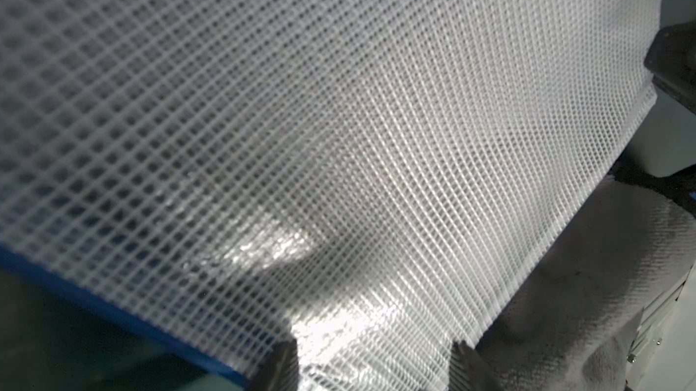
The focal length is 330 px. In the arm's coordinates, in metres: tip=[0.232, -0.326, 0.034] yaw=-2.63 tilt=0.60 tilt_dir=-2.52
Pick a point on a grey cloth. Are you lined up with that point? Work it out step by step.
Grey cloth: pixel (574, 300)
Spot straight below the gripper: (347, 324)
Gap right in the picture ≈ 0.107 m
Gap up in the picture ≈ -0.028 m, ignoring height (the point only appears above the landing spot because of the viewpoint)
Picture right, in the arm's axes = (cos(yaw), sin(yaw)) = (cos(-2.63), sin(-2.63)) = (-0.872, -0.490)
Picture up, in the arm's axes = (-sin(yaw), cos(yaw)) = (0.490, -0.872)
Move = gap right × picture right + gap up × picture up = 0.107 × (-0.872, -0.490) + (-0.028) × (0.490, -0.872) = (-0.107, -0.028) m
Goal = tip + move = (0.232, -0.326) + (-0.107, -0.028) = (0.125, -0.354) m
Length of the move = √((-0.107)² + (-0.028)²) = 0.111 m
Lined up (within 0.02 m)? 0.111 ≥ 0.02, so no
